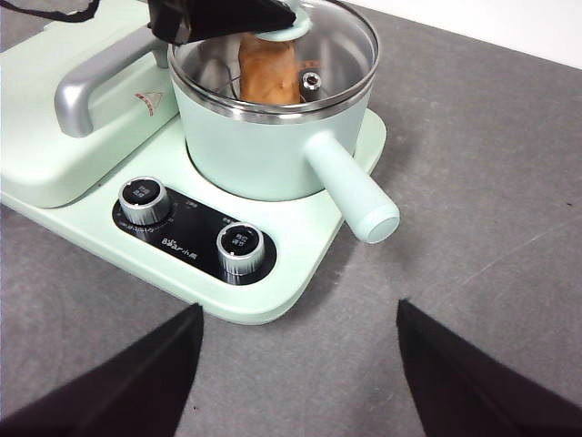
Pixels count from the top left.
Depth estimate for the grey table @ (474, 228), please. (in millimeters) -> 402
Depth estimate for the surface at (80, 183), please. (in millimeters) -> 316
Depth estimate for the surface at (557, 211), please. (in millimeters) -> 423
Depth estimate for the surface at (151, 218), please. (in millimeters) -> 306
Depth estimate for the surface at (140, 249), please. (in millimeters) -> 299
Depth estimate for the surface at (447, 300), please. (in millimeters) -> 352
